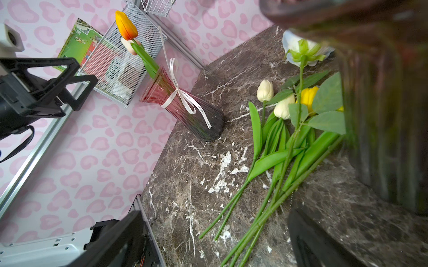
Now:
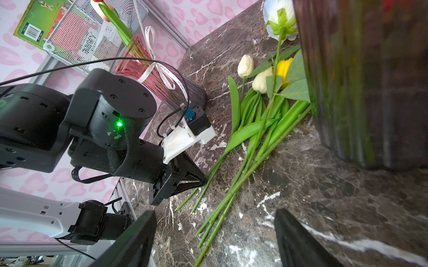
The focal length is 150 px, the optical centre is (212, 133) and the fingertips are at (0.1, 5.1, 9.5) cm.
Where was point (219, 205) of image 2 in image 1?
[245, 236]
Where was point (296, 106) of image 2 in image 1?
[325, 136]
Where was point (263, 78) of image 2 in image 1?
[285, 105]
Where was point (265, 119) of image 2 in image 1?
[292, 147]
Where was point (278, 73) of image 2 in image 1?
[303, 102]
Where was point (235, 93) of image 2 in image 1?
[256, 117]
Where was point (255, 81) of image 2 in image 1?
[277, 107]
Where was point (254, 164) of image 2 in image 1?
[283, 195]
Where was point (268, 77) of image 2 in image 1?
[292, 105]
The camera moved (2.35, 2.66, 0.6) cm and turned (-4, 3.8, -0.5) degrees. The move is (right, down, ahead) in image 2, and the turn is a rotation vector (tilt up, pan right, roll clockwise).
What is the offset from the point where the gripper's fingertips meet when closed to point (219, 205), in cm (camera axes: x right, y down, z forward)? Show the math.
In image 1: (245, 236)
Lens distortion: small, but non-square pixels can throw off triangulation
Estimated depth ≈ 25.2 cm
Right of the camera ≈ 1.1 cm
Down from the camera ≈ 11.3 cm
From the fingertips = (right, down, depth) - fingertips = (1.1, 11.3, 25.2) - (0.1, 5.1, 9.5) = (1.0, 6.2, 15.7) cm
Would the fingertips close on that exact spot? no
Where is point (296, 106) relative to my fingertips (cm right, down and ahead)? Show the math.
In image 1: (325, 136)
Lens distortion: small, but non-square pixels can throw off triangulation
Estimated depth ≈ 21.4 cm
Right of the camera ≈ 12.0 cm
Down from the camera ≈ -3.7 cm
From the fingertips = (right, down, depth) - fingertips = (12.0, -3.7, 21.4) - (0.1, 5.1, 9.5) = (11.9, -8.8, 11.9) cm
Would the fingertips close on that exact spot? no
